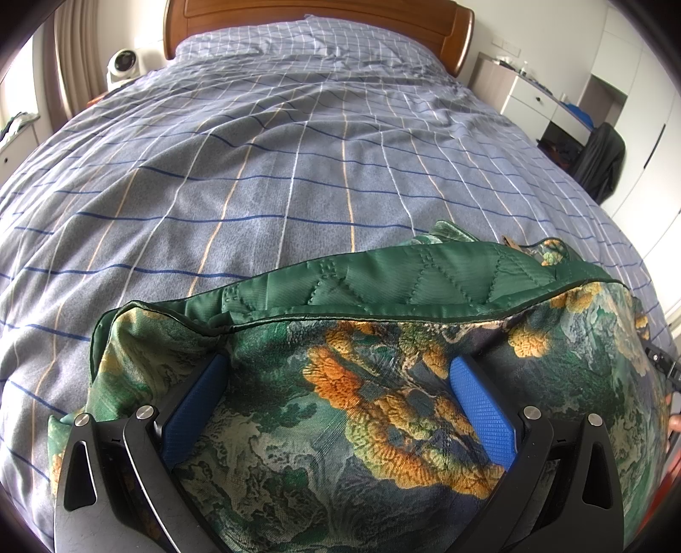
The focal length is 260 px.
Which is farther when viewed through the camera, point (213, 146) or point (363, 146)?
point (363, 146)

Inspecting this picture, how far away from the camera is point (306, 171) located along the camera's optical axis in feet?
0.74

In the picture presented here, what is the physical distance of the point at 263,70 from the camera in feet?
1.70

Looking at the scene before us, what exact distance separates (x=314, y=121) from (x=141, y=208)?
0.22m

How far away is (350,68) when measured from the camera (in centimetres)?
66.7

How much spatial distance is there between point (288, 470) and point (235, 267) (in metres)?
0.12

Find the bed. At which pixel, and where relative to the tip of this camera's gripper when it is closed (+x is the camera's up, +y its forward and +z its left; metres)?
(297,149), offset (0.171, 0.113, 0.044)

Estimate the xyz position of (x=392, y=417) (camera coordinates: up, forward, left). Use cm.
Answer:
(-5.3, 9.3, -2.0)

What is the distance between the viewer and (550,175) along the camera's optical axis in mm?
389

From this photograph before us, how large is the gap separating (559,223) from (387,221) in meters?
0.29

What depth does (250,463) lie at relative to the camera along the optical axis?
0.08 meters

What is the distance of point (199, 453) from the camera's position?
0.07 m

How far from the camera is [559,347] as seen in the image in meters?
0.11

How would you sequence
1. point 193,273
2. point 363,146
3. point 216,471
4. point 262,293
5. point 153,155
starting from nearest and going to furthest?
point 216,471 < point 262,293 < point 193,273 < point 153,155 < point 363,146

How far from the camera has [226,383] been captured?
0.10 metres

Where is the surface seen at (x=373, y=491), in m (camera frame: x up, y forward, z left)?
(-0.077, 0.073, -0.012)

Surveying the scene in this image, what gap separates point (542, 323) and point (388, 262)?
0.10m

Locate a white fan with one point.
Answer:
(121, 64)

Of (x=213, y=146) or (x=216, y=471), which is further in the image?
(x=213, y=146)

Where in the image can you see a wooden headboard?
(319, 13)
